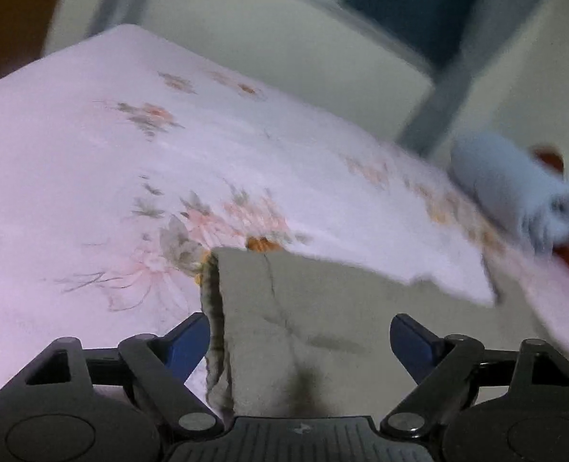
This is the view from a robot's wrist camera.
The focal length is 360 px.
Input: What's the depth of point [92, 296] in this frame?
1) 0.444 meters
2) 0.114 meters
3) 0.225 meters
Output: 3) 0.225 meters
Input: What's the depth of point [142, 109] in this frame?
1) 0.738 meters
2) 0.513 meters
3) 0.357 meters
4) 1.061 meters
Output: 2) 0.513 meters
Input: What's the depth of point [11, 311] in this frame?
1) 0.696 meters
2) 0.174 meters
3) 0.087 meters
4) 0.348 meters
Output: 2) 0.174 meters
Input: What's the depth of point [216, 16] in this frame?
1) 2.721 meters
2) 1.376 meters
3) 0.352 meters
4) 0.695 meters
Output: 2) 1.376 meters
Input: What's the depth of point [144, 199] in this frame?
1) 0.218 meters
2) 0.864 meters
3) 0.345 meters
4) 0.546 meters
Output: 3) 0.345 meters
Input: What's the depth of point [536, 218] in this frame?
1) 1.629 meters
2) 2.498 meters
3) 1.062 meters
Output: 3) 1.062 meters
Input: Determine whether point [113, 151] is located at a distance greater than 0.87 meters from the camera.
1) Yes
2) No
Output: 2) No
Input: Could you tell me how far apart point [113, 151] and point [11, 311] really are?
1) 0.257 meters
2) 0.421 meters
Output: 1) 0.257 meters
